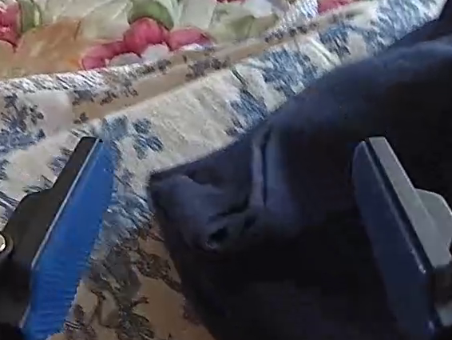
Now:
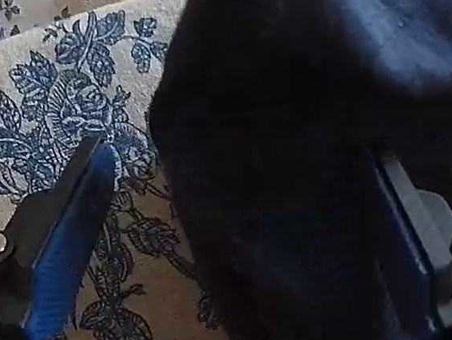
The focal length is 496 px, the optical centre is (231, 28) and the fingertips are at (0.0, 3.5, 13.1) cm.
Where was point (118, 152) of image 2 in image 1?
[127, 213]
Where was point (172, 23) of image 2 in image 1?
[164, 123]
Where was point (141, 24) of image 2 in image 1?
[139, 125]
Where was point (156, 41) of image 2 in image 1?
[151, 136]
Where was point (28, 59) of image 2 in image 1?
[60, 153]
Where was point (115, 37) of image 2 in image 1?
[120, 135]
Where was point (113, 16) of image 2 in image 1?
[119, 120]
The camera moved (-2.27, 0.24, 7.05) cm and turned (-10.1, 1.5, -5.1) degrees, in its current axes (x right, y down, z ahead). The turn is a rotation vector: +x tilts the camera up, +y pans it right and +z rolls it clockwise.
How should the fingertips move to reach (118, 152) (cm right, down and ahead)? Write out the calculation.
In image 1: (127, 213)
Lens distortion: too large to triangulate
Estimated depth ≈ 14.4 cm
Right of the camera ≈ -3.4 cm
Down from the camera ≈ 3.8 cm
Offset = (right, down, depth) - fingertips = (-3.4, 3.8, 14.4) - (0.0, 3.5, 13.1) = (-3.4, 0.3, 1.3) cm
Would closing now pinch that exact spot? maybe
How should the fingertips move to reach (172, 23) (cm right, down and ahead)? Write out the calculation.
In image 1: (164, 123)
Lens distortion: too large to triangulate
Estimated depth ≈ 17.9 cm
Right of the camera = (x - centre x) × depth / focal length = (172 - 231) × 17.9 / 496 = -2.1 cm
Down from the camera = (y - centre y) × depth / focal length = (23 - 28) × 17.9 / 496 = -0.2 cm
Offset = (right, down, depth) - fingertips = (-2.1, -0.2, 17.9) - (0.0, 3.5, 13.1) = (-2.1, -3.7, 4.8) cm
Would closing now pinch that exact spot? no
